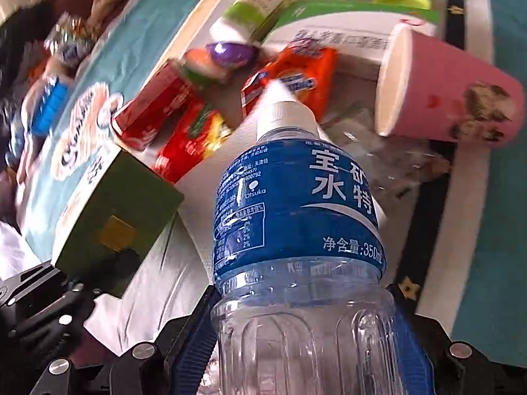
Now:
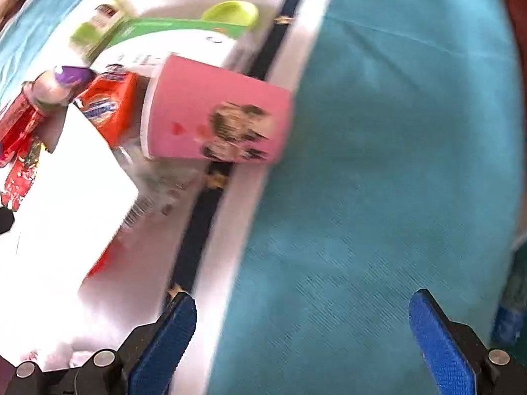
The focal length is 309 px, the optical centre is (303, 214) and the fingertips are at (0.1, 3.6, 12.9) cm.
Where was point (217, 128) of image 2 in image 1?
[471, 105]
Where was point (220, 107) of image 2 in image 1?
[473, 84]
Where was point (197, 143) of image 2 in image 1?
[449, 120]
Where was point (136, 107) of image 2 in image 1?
[337, 85]
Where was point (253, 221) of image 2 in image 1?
[484, 208]
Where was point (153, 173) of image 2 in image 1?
[381, 154]
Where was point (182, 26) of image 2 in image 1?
[366, 8]
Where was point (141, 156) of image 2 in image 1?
[368, 135]
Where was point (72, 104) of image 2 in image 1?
[255, 80]
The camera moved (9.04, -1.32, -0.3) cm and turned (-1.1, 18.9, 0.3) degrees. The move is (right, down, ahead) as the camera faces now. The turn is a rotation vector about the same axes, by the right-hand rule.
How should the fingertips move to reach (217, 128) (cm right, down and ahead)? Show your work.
Match in image 1: (471, 105)
Lens distortion: too large to triangulate
Depth ≈ 17.1 cm
Right of the camera ≈ -5.0 cm
Down from the camera ≈ -5.1 cm
From the fingertips = (right, down, depth) - fingertips = (-5.0, -5.1, 17.1) - (0.1, 3.6, 12.9) = (-5.1, -8.7, 4.2) cm
If I closed now, would that point be between the fingertips? no
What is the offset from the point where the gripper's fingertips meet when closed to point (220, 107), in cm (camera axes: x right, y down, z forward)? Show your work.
Match in image 1: (473, 84)
Lens distortion: too large to triangulate
Depth ≈ 16.6 cm
Right of the camera ≈ -4.8 cm
Down from the camera ≈ -6.2 cm
From the fingertips = (right, down, depth) - fingertips = (-4.8, -6.2, 16.6) - (0.1, 3.6, 12.9) = (-4.9, -9.8, 3.7) cm
If I closed now, would that point be between the fingertips? no
